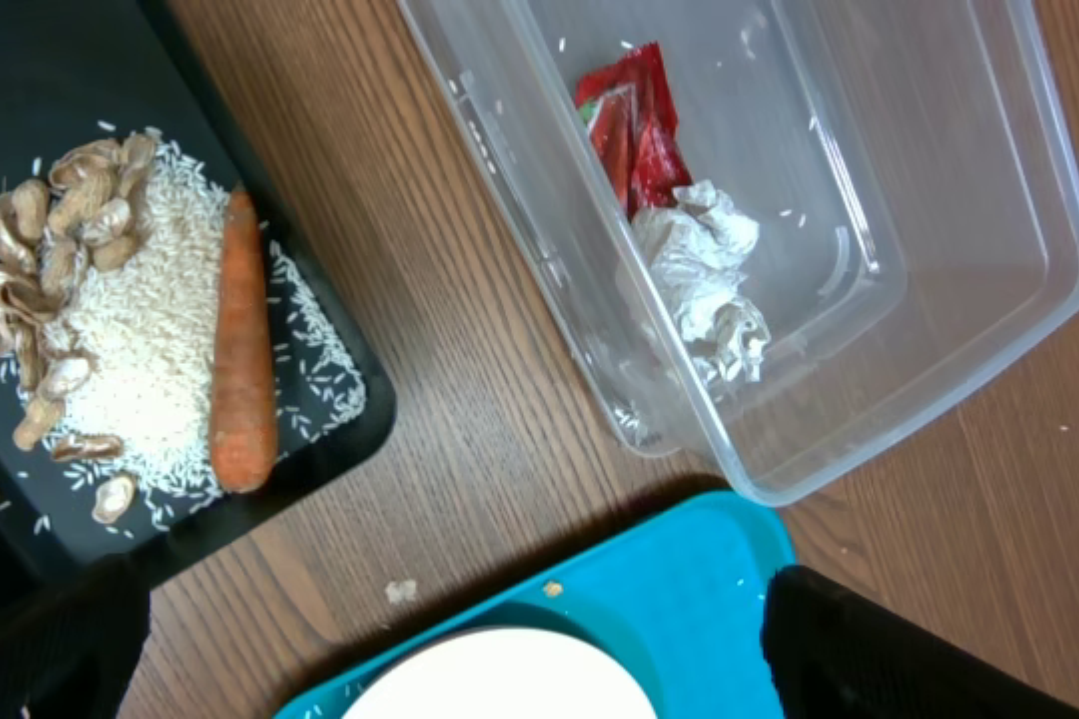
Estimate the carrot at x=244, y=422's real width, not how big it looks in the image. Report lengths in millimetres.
Around 21 mm, I'd say.

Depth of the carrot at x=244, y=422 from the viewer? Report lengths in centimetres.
It's roughly 26.4 cm from the lens.

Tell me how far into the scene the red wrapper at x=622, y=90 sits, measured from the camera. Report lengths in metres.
Its depth is about 0.290 m.

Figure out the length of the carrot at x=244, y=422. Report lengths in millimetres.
Probably 124 mm.

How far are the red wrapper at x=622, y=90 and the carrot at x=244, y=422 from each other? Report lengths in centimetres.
Estimated: 21.9 cm.

